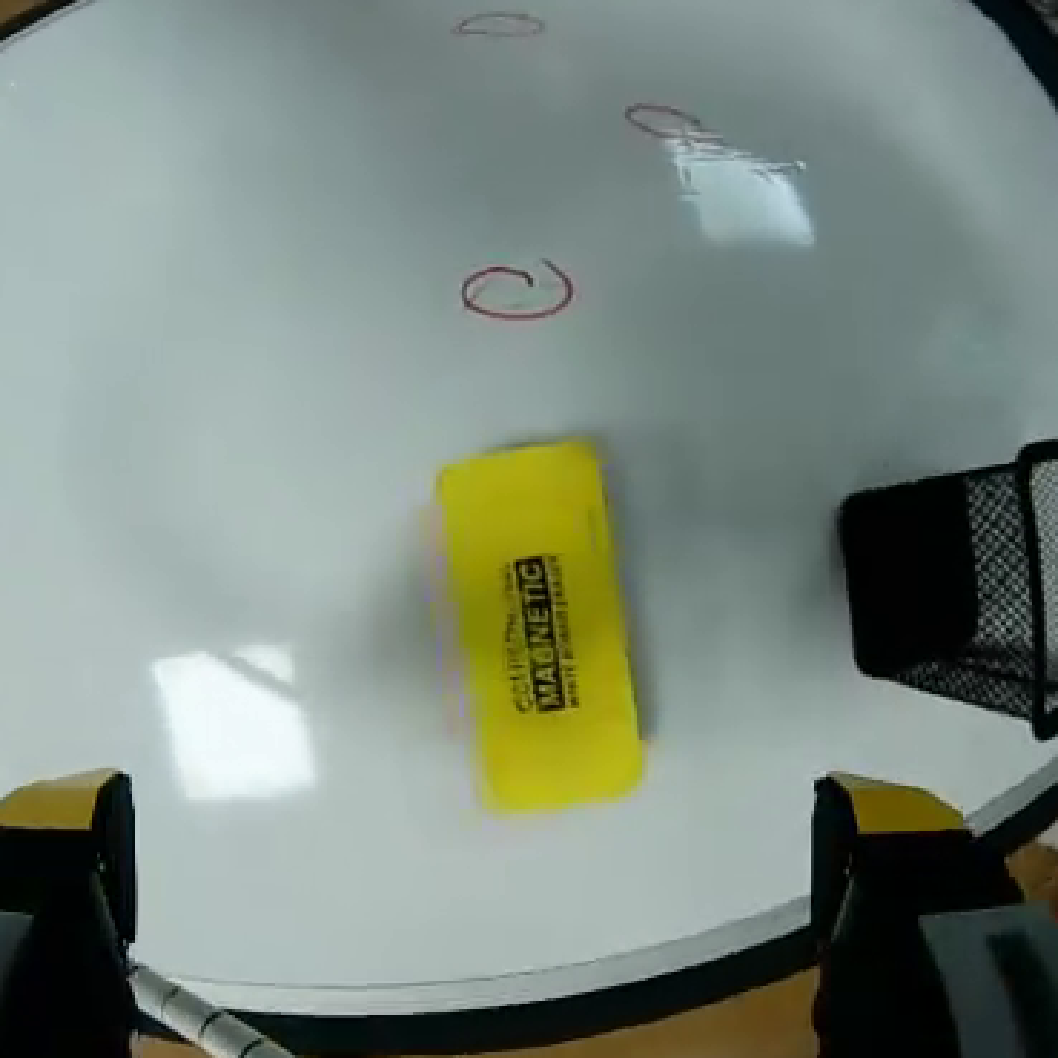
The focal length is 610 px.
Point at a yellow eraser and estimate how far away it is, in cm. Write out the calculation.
Pixel: (526, 526)
Endpoints: (459, 639), (621, 615)
Size in pixels = √((621 − 459)² + (639 − 615)²) = 164 px
Actual size ≈ 4.7 cm
Distance from the camera = focal length × actual size / size in pixels = 610 × 4.7 / 164 = 17.5 cm
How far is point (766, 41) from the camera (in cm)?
22.1
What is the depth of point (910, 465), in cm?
20.3
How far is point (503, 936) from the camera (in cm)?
18.9
